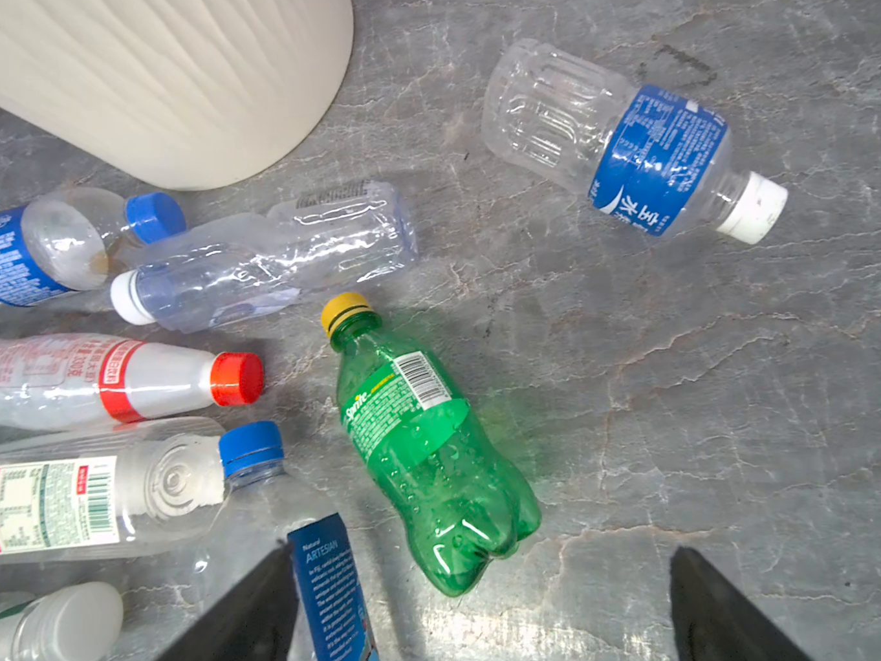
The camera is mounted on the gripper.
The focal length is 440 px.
If the arm adds an item to the right end of the row formed by the green bottle @ (x=459, y=494) and the white cap @ (x=757, y=208), which one does it go next to, the white cap @ (x=757, y=208) or the green bottle @ (x=459, y=494)?
=> the white cap
Would moving the gripper rightward in the image take it from the white-capped bottle @ (x=614, y=138) toward the white cap @ (x=757, y=208)?
=> yes
To crop this photo so the green bottle @ (x=459, y=494) is cut out but the white-capped bottle @ (x=614, y=138) stays in, which side should be trimmed: left or right?
=> left
